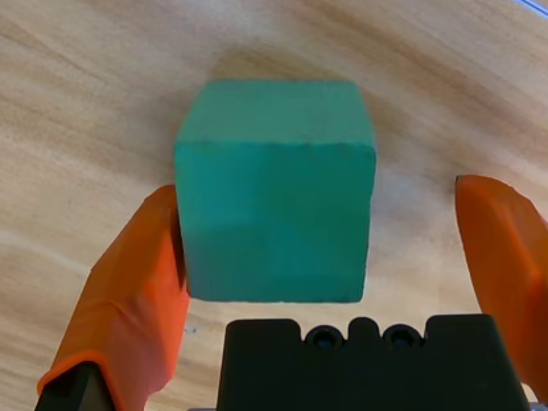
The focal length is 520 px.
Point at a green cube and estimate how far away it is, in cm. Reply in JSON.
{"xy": [275, 188], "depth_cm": 10.6}
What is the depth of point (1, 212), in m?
0.156
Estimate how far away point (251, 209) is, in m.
0.108
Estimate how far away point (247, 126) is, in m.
0.109
